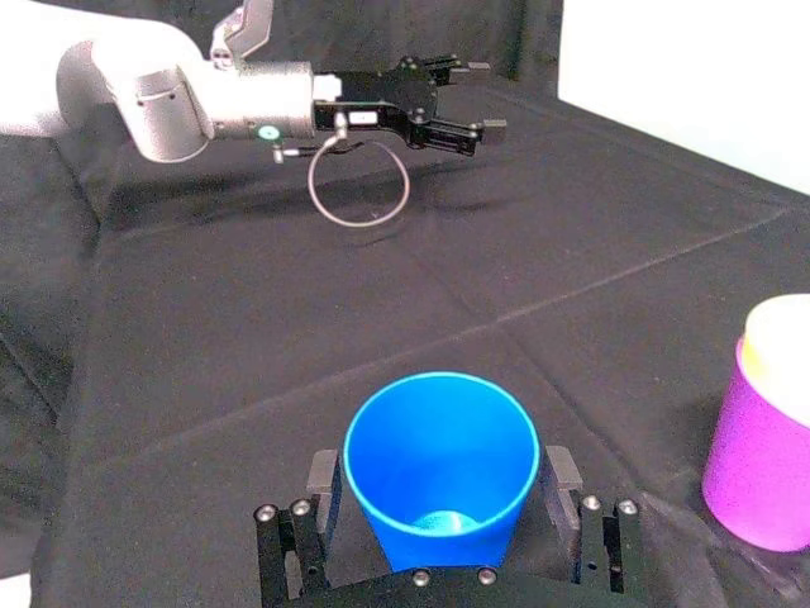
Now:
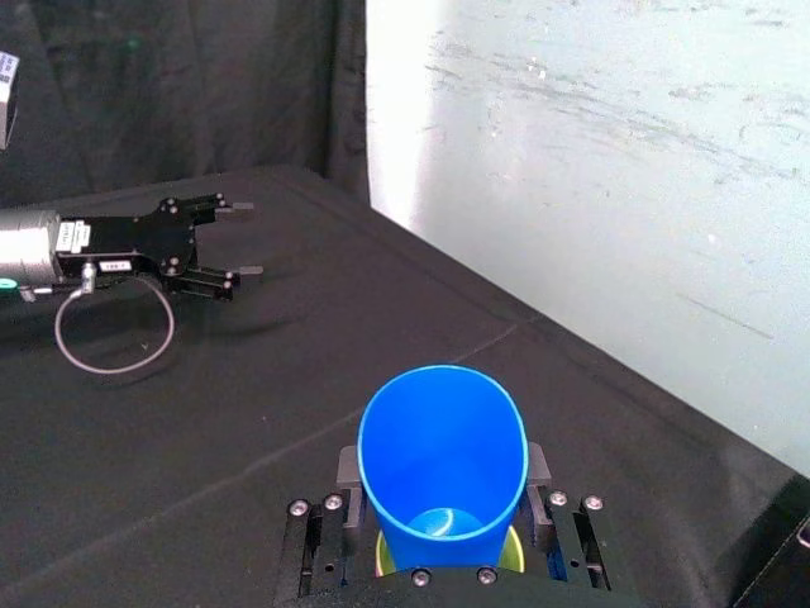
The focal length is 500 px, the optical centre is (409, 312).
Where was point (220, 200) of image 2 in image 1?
[456, 60]
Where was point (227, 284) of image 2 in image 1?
[472, 134]
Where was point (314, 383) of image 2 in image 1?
[551, 251]
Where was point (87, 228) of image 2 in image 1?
[338, 81]
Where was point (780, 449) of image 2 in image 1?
out of view
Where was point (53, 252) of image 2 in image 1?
[312, 100]
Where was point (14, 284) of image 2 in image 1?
[276, 134]
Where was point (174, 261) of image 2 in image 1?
[420, 110]
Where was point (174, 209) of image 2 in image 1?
[413, 66]
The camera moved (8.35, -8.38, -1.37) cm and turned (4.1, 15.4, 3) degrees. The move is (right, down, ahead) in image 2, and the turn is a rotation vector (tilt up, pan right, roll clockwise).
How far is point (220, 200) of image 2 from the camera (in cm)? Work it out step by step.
Match in image 1: (456, 60)
Lens distortion: small
Corrected for the turn = (456, 60) rotated by (-4.1, -15.4, -3) degrees = (309, 102)
Parallax in y = 102 - 200 = -98 px
Pixels from centre = 102 - 312 = -210 px
Depth = (focal length * move down - pixels from centre * move ahead) / parallax = (500 * (-8.38) - (-210) * (-1.37)) / (-98) = (-4190 - 287.7) / (-98) = -4477.7 / (-98) = 45.7 cm
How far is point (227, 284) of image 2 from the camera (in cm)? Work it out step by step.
Match in image 1: (472, 134)
Lens distortion: small
Corrected for the turn = (472, 134) rotated by (-4.1, -15.4, -3) degrees = (329, 173)
Parallax in y = 173 - 284 = -111 px
Pixels from centre = 173 - 312 = -139 px
Depth = (focal length * move down - pixels from centre * move ahead) / parallax = (500 * (-8.38) - (-139) * (-1.37)) / (-111) = (-4190 - 190.43) / (-111) = -4380.43 / (-111) = 39.5 cm
